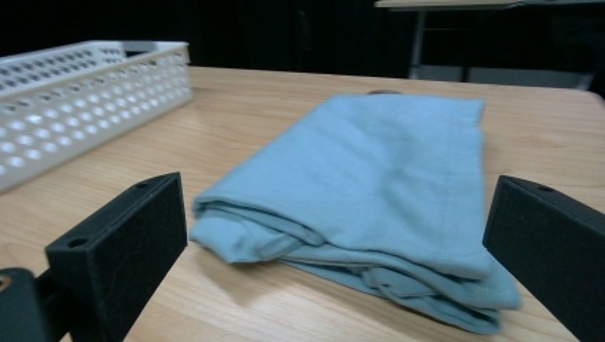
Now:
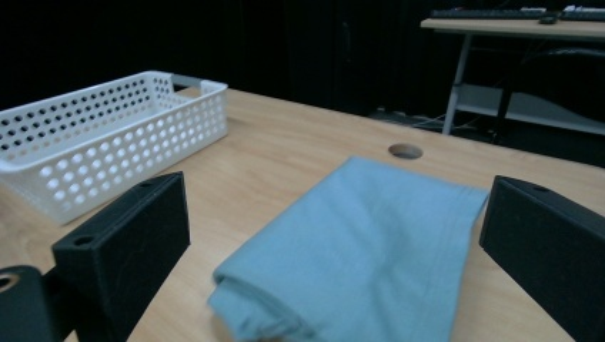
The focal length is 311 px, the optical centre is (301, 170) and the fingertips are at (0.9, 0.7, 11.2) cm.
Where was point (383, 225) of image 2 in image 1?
[382, 137]
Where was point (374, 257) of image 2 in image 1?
[379, 164]
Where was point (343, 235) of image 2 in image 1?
[339, 153]
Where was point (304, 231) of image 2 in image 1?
[295, 154]
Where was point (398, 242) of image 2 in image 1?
[403, 147]
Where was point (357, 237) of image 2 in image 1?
[355, 151]
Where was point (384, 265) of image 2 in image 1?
[392, 169]
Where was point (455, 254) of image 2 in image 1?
[469, 143]
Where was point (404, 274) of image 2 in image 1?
[418, 170]
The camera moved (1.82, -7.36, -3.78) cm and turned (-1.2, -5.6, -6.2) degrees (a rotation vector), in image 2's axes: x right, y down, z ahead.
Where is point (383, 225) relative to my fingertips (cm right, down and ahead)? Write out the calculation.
In image 1: (382, 137)
Lens distortion: small
Corrected for the turn = (382, 137) rotated by (1.2, 5.6, 6.2) degrees = (419, 140)
Shift in y = 140 - 225 = -85 px
Pixels from centre = 140 - 170 = -30 px
Depth = (focal length * move down - pixels from centre * move ahead) / shift = (311 * (-7.36) - (-30) * (-3.78)) / (-85) = (-2288.96 - 113.4) / (-85) = -2402.36 / (-85) = 28.3 cm
Right of the camera = (x - centre x) * depth / focal length = (383 - 301) * 28.3 / 311 = 7.5 cm
Down from the camera = (y - centre y) * depth / focal length = (225 - 170) * 28.3 / 311 = 5.0 cm
Offset = (right, down, depth) - fingertips = (7.5, 5.0, 28.3) - (0.9, 0.7, 11.2) = (6.6, 4.3, 17.1) cm
Between the fingers? no
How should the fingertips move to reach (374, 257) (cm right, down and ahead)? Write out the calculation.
In image 1: (379, 164)
Lens distortion: small
Corrected for the turn = (379, 164) rotated by (1.2, 5.6, 6.2) degrees = (413, 168)
Shift in y = 168 - 257 = -89 px
Pixels from centre = 168 - 170 = -2 px
Depth = (focal length * move down - pixels from centre * move ahead) / shift = (311 * (-7.36) - (-2) * (-3.78)) / (-89) = (-2288.96 - 7.56) / (-89) = -2296.52 / (-89) = 25.8 cm
Right of the camera = (x - centre x) * depth / focal length = (374 - 301) * 25.8 / 311 = 6.1 cm
Down from the camera = (y - centre y) * depth / focal length = (257 - 170) * 25.8 / 311 = 7.2 cm
Offset = (right, down, depth) - fingertips = (6.1, 7.2, 25.8) - (0.9, 0.7, 11.2) = (5.2, 6.5, 14.6) cm
Between the fingers? no
